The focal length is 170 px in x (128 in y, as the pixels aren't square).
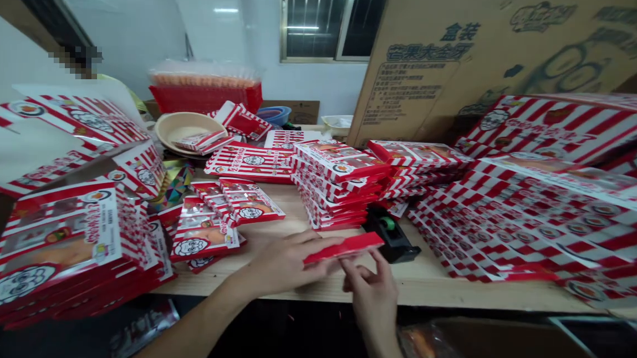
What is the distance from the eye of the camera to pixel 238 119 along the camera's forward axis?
698 millimetres

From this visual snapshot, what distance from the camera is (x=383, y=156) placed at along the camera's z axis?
0.435m

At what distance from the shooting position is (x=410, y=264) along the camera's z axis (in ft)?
1.475

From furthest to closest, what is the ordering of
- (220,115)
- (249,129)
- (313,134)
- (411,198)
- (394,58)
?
1. (313,134)
2. (249,129)
3. (220,115)
4. (411,198)
5. (394,58)

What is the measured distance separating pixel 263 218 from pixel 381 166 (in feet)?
1.032

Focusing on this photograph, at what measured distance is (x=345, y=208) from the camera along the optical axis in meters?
0.428

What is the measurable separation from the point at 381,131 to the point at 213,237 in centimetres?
57.0

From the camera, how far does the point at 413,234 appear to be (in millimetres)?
539

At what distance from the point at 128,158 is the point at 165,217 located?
225mm

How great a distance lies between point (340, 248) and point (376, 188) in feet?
0.809

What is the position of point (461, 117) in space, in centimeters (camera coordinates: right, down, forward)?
(39.2, -23.2, 56.8)

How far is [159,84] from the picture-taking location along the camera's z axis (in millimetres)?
590

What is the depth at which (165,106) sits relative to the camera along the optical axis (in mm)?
653

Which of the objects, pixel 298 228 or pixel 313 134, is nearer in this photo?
pixel 298 228

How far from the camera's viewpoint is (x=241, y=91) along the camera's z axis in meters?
0.678

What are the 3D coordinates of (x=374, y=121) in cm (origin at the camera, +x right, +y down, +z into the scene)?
(14.6, -21.0, 50.3)

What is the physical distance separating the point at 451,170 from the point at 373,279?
400 mm

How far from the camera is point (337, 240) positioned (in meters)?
0.256

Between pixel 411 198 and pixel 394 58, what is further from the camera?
pixel 411 198

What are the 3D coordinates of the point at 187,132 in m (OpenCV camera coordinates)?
(-0.527, -0.249, 0.605)

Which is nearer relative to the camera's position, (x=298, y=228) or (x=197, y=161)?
(x=298, y=228)

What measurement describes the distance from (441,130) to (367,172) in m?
0.381

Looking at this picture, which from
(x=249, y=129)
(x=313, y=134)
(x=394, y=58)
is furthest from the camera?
(x=313, y=134)
